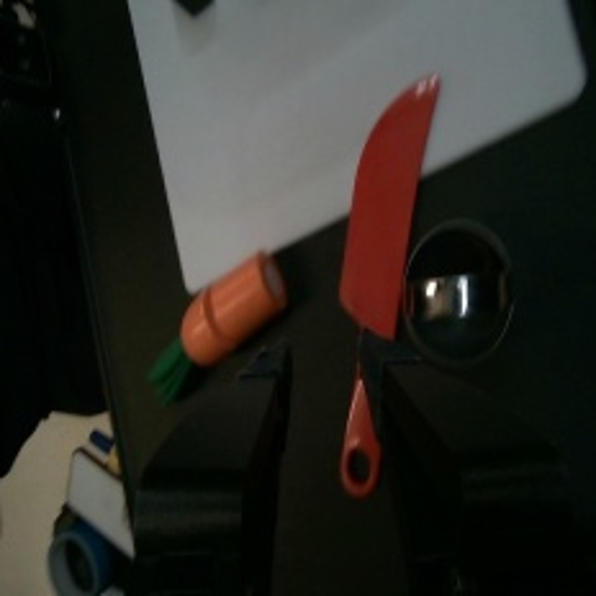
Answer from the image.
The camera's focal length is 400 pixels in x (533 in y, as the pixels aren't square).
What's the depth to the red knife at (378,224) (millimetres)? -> 245 millimetres
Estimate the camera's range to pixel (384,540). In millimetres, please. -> 255 millimetres
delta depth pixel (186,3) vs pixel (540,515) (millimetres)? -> 224 millimetres
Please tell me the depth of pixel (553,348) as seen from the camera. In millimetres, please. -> 212 millimetres
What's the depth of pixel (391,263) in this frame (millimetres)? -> 244 millimetres
